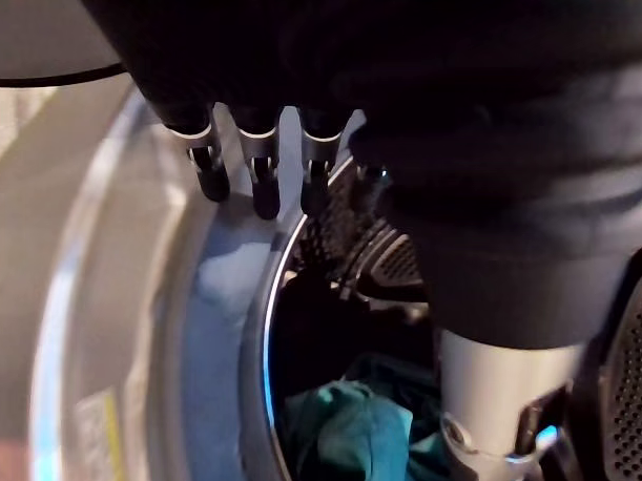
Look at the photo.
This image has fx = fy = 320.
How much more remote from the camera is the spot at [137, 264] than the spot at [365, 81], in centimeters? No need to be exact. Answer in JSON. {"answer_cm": 10}
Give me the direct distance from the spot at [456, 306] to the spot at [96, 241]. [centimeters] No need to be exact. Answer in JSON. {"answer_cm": 17}
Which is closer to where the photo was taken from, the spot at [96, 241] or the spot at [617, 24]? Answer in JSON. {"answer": "spot at [617, 24]"}
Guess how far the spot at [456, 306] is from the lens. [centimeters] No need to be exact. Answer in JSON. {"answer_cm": 7}
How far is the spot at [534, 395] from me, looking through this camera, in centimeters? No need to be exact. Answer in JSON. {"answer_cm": 7}
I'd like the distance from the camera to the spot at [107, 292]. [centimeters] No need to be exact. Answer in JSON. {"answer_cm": 16}
